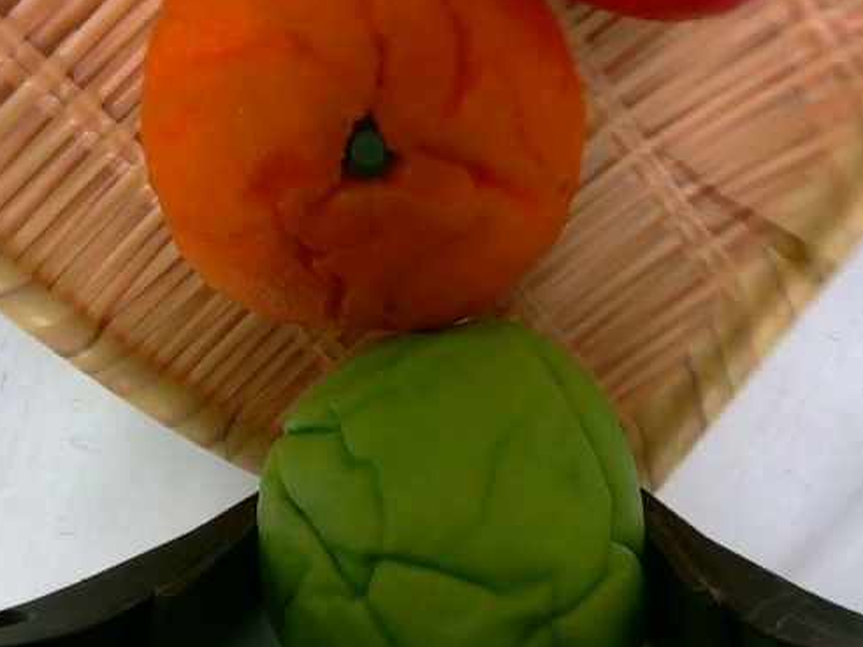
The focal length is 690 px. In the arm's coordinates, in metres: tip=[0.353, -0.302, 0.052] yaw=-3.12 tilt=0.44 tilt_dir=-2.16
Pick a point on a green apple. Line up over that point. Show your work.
Green apple: at (452, 537)
Spot straight below the gripper: (457, 497)
Offset right in the picture ≈ -0.010 m
Offset up in the picture ≈ 0.028 m (measured in the arm's xy plane; from this camera angle, the point appears below the landing spot)
Picture right, in the arm's axes = (cos(yaw), sin(yaw)) = (cos(-3.12), sin(-3.12)) = (-1.000, -0.022)
Picture up, in the arm's axes = (-sin(yaw), cos(yaw)) = (0.022, -1.000)
Move = offset right × picture right + offset up × picture up = -0.010 × (-1.000, -0.022) + 0.028 × (0.022, -1.000) = (0.011, -0.028) m
Target = tip + move = (0.353, -0.302) + (0.011, -0.028) = (0.364, -0.330) m
Length of the move = √(0.011² + (-0.028)²) = 0.030 m
Already lined up (within 0.02 m)? 0.030 ≥ 0.02, so no
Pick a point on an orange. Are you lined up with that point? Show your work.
Orange: at (364, 150)
Spot straight below the gripper: (457, 497)
Offset right in the picture ≈ -0.017 m
Offset up in the picture ≈ 0.076 m
Picture right, in the arm's axes = (cos(yaw), sin(yaw)) = (cos(-3.12), sin(-3.12)) = (-1.000, -0.022)
Picture up, in the arm's axes = (-sin(yaw), cos(yaw)) = (0.022, -1.000)
Move = offset right × picture right + offset up × picture up = -0.017 × (-1.000, -0.022) + 0.076 × (0.022, -1.000) = (0.019, -0.076) m
Target = tip + move = (0.353, -0.302) + (0.019, -0.076) = (0.372, -0.378) m
Length of the move = √(0.019² + (-0.076)²) = 0.078 m
Lined up (within 0.02 m)? 0.078 ≥ 0.02, so no
